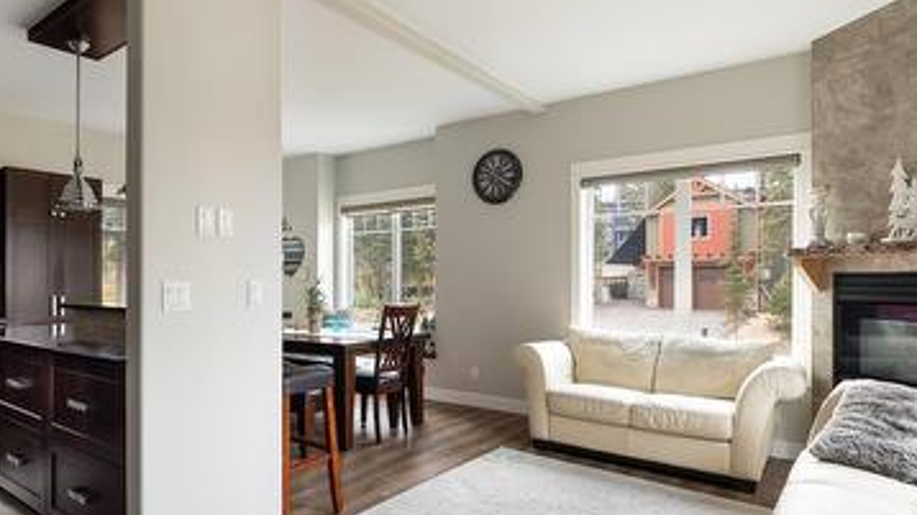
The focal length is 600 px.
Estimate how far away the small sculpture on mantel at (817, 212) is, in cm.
363.9
